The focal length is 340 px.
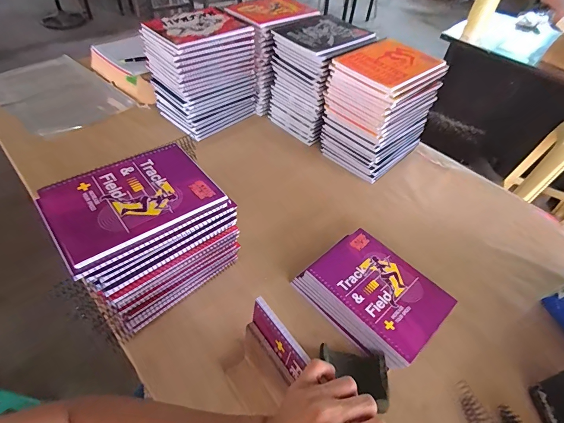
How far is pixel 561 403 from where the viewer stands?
45.9 centimetres

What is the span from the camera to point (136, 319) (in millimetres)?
510

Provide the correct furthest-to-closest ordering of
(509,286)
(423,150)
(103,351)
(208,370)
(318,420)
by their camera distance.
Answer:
(103,351) → (423,150) → (509,286) → (208,370) → (318,420)

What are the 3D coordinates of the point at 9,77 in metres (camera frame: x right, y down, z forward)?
(-0.880, -0.433, 1.086)

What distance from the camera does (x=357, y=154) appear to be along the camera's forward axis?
0.799 m

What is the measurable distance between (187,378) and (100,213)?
0.272m

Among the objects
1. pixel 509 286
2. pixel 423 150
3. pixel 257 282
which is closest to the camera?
pixel 257 282

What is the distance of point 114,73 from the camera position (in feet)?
3.570

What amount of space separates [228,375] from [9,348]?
151.8 centimetres

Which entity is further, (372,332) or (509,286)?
(509,286)

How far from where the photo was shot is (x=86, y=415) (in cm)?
34.9

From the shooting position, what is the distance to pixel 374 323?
51.6 centimetres

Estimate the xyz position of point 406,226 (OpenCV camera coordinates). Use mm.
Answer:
(283, 34, 764)

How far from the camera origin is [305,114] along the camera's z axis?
87.4 centimetres

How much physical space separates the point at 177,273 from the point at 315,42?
60.5 cm

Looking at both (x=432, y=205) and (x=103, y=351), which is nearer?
(x=432, y=205)

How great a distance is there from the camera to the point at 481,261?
69.7cm

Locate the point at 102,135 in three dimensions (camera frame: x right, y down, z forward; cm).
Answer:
(-54.8, -23.3, 102.8)

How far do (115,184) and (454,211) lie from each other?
700mm

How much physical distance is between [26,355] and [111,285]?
1.452 m

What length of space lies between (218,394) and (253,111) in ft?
2.494

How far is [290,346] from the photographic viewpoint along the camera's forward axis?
368 mm
